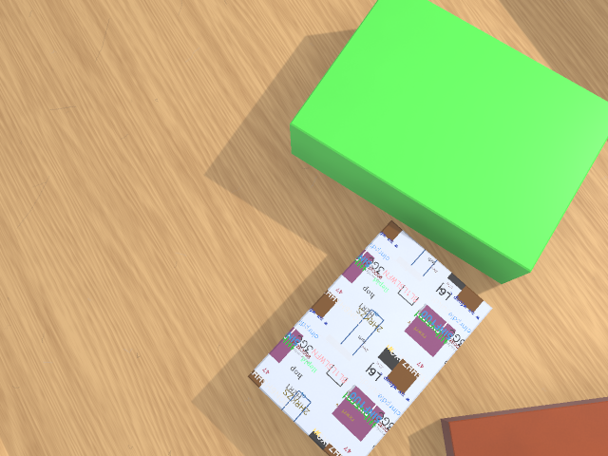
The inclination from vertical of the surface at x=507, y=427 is 90°.
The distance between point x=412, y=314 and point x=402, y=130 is 10 cm.
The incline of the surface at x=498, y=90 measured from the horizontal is 0°.
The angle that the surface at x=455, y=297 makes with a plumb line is 90°.
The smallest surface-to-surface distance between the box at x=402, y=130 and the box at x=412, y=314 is 1 cm.
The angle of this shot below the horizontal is 77°.
